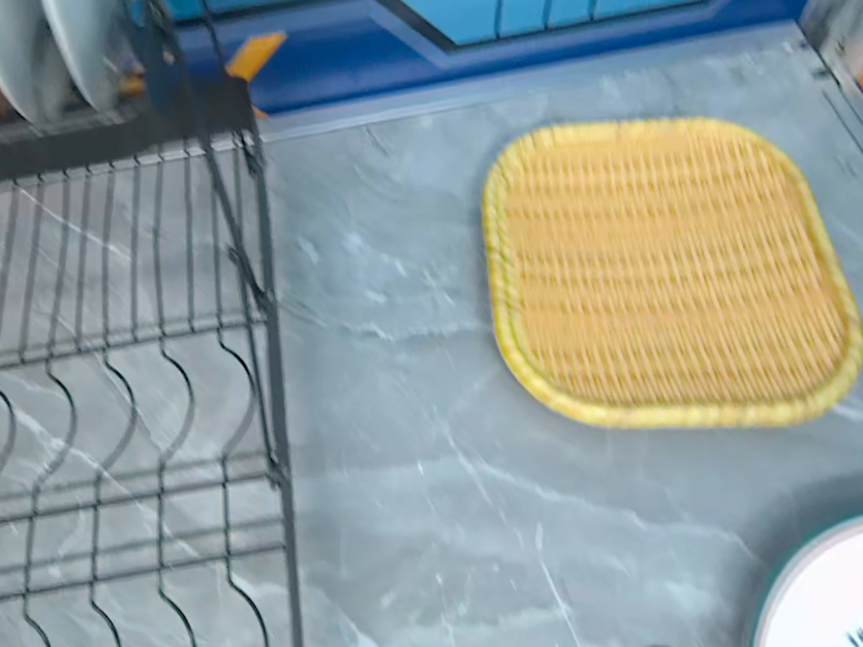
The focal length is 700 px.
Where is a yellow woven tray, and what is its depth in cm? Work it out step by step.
Position in the image: (676, 314)
Edges: (490, 284), (838, 266)
Size in the image = √((838 - 490)² + (284 - 266)²) = 348 px
True size ≈ 20.2 cm
Distance from the camera = focal length · true size / size in the image = 700 · 20.2 / 348 = 40.6 cm
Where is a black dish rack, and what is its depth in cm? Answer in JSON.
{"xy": [7, 422], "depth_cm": 43.4}
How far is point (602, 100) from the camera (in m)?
0.515
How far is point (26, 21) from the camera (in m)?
0.190
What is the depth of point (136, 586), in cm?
38.1
